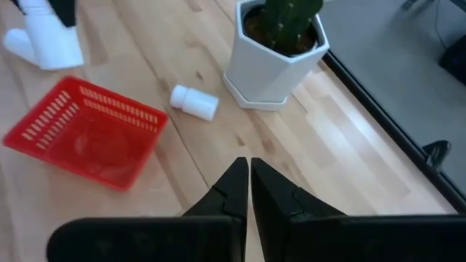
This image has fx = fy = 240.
- If someone pokes the left side of the white cap at (196,102) from the camera's perspective, does it slide farther or closer with respect to the bottle at (44,44)?
A. closer
B. farther
- B.
- After a quarter turn clockwise, is the bottle at (44,44) below or above the white cap at (196,102)?
A. above
B. below
- A.
